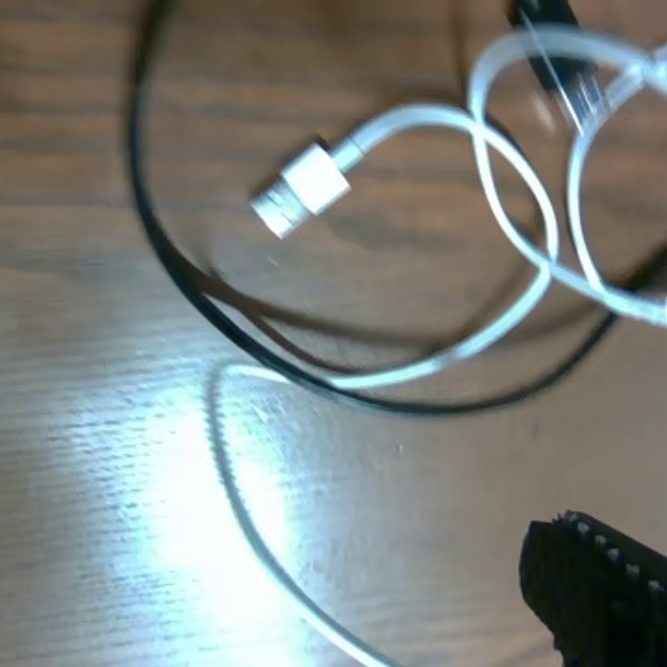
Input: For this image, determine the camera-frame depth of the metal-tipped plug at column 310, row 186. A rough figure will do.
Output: 18 centimetres
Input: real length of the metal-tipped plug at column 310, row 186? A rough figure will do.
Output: 3 centimetres
